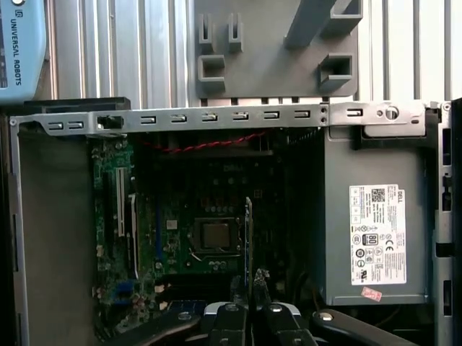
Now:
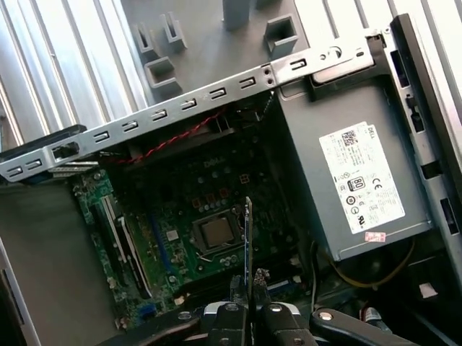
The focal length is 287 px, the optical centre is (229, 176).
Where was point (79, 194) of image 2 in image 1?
[96, 157]
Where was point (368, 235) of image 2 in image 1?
[365, 290]
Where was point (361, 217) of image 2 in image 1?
[364, 271]
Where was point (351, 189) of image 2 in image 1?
[364, 243]
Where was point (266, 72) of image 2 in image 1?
[323, 110]
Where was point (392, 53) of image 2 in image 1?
[444, 130]
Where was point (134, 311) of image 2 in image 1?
[112, 285]
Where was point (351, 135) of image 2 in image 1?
[380, 193]
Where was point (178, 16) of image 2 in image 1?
[244, 19]
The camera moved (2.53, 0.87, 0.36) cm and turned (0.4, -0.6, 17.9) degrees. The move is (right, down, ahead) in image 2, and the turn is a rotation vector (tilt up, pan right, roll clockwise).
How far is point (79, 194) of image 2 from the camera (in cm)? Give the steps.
Same point in image 1: (96, 157)
Lens distortion: small
Corrected for the turn = (96, 157) rotated by (-0.4, 0.6, -17.9) degrees = (100, 200)
Shift in x = 100 − 79 = 21 px
Pixels from centre = 100 − 229 = -129 px
Depth = (focal length × move right − pixels from centre × move ahead) / shift = (287 × 2.53 − (-129) × 0.36) / 21 = (726.11 − (-46.44)) / 21 = 772.55 / 21 = 36.8 cm
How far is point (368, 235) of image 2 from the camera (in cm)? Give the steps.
Same point in image 1: (365, 290)
Lens distortion: small
Corrected for the turn = (365, 290) rotated by (-0.4, 0.6, -17.9) degrees = (398, 245)
Shift in x = 398 − 368 = 30 px
Pixels from centre = 398 − 229 = 169 px
Depth = (focal length × move right − pixels from centre × move ahead) / shift = (287 × 2.53 − 169 × 0.36) / 30 = (726.11 − 60.84) / 30 = 665.27 / 30 = 22.2 cm
